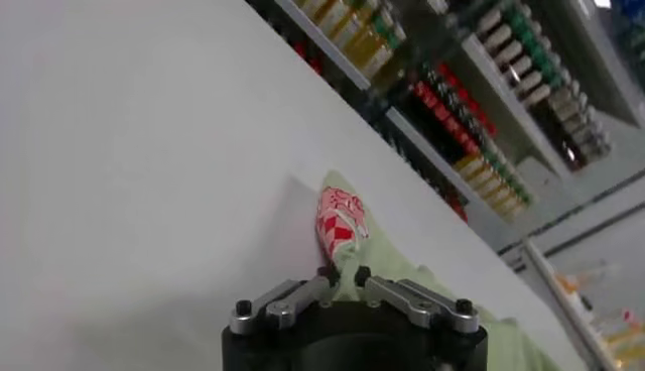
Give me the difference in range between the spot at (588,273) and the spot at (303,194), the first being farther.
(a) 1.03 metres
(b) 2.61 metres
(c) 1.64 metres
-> (a) 1.03 metres
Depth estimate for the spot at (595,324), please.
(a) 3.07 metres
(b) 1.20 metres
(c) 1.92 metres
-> (b) 1.20 metres
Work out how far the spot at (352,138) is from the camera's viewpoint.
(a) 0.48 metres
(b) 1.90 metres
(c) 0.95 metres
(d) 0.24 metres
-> (a) 0.48 metres
